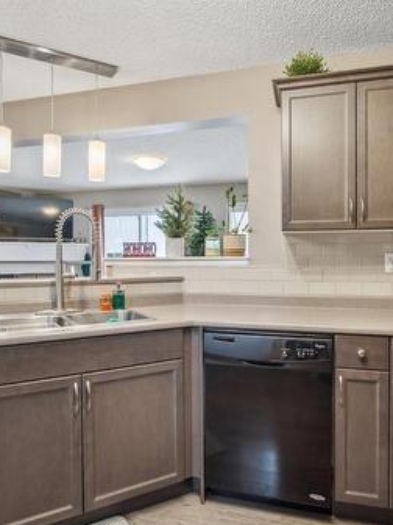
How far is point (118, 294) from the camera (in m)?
2.525
